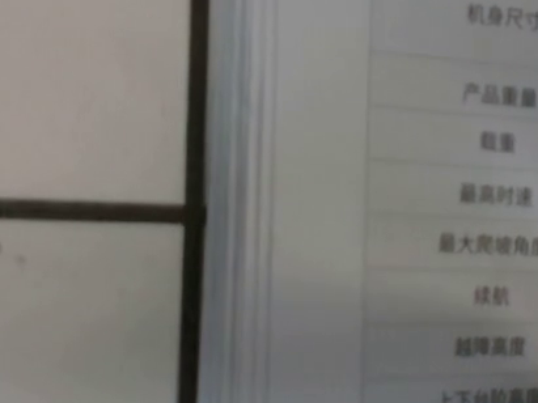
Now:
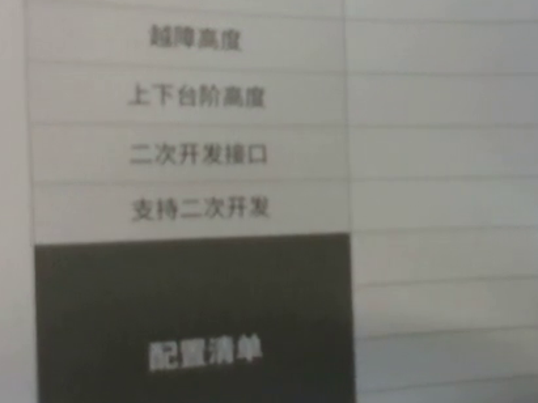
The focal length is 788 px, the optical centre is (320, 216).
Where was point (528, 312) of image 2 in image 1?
out of view
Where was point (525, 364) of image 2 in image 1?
out of view
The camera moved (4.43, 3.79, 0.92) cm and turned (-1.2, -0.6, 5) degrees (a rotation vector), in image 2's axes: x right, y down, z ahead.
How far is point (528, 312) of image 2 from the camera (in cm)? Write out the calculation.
Match in image 1: out of view, so can't triangulate
Depth by eye ≈ 13.9 cm
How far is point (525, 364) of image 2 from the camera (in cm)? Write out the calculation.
Match in image 1: out of view, so can't triangulate
Depth by eye ≈ 13.9 cm
